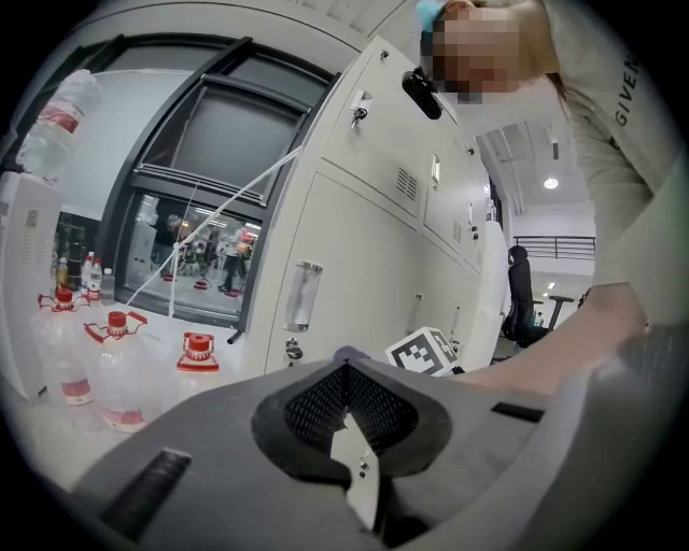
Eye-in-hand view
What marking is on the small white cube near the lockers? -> It has a black and white square pattern, like a printed marker code.
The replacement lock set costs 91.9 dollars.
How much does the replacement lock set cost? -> 91.9 dollars
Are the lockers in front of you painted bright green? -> No, the lockers are an off-white colour.
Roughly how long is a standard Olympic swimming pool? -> 50 metres
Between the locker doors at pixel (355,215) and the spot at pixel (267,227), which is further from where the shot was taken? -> spot at pixel (267,227)
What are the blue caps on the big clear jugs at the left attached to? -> The caps are red, not blue; they're on the jugs' necks.
